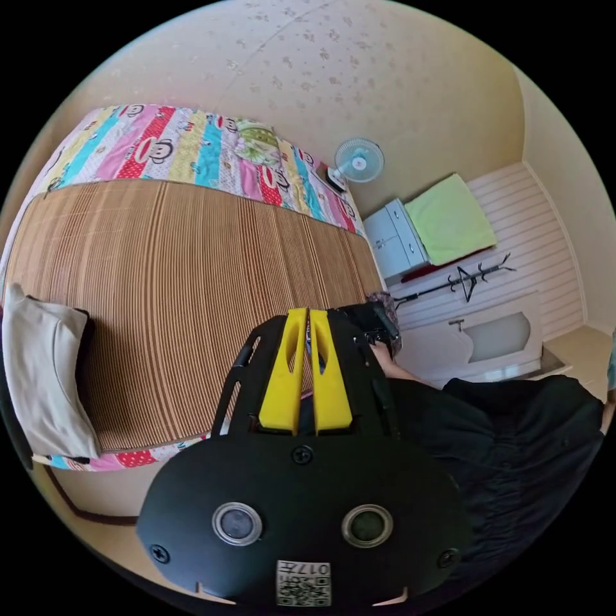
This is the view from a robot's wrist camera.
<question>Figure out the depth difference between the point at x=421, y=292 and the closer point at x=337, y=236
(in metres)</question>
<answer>1.126</answer>
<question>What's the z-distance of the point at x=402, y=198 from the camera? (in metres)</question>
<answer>1.988</answer>
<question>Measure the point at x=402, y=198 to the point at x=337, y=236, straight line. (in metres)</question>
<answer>1.782</answer>
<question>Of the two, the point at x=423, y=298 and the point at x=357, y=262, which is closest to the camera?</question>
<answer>point at x=357, y=262</answer>
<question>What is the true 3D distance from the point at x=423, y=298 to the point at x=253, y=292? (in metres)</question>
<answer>2.358</answer>
